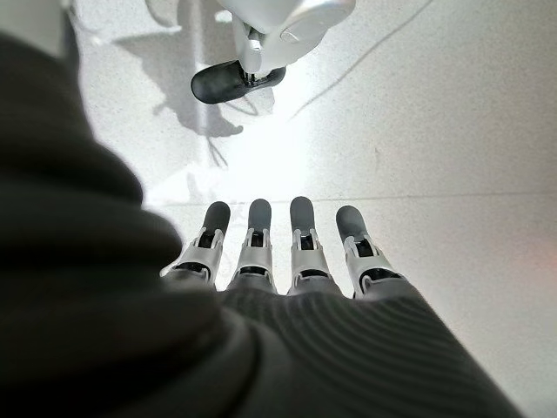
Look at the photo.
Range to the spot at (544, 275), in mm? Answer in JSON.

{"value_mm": 588}

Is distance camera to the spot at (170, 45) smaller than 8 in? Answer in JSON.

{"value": false}

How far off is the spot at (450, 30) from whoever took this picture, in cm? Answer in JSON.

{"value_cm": 46.1}

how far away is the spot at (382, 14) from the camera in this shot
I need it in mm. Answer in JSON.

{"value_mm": 455}

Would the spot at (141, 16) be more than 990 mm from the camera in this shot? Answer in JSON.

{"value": false}

